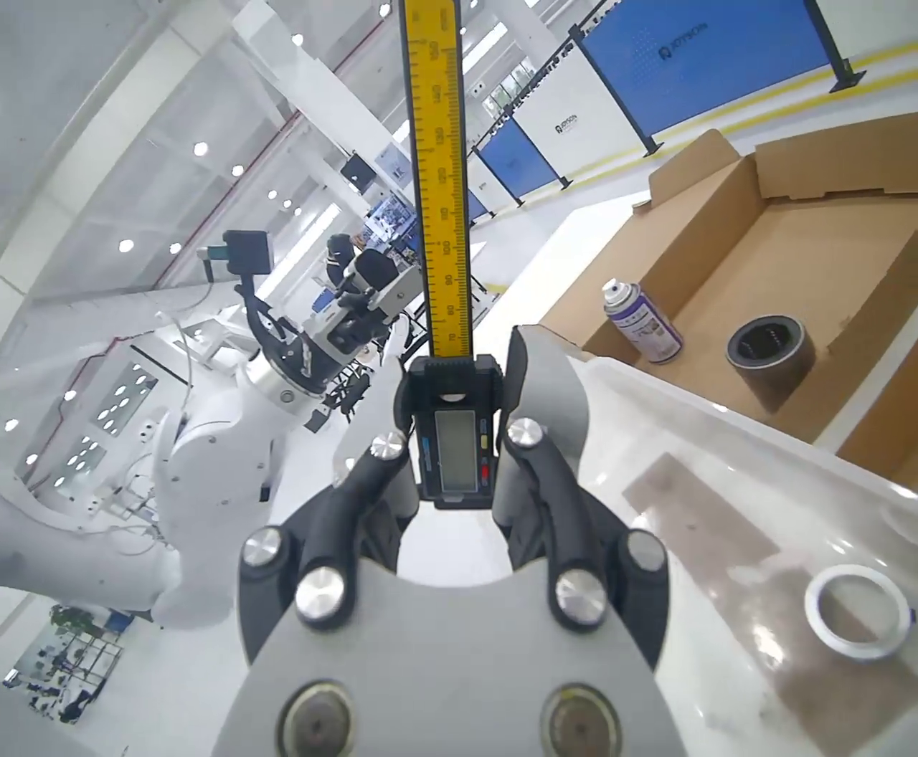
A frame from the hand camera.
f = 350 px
Q1. What gripper opening do I need for the spray can? Give it in centimetres.
A1. 4.1

Q2. The black metal cylinder — depth? Give it in centimetres.
A2. 22.7

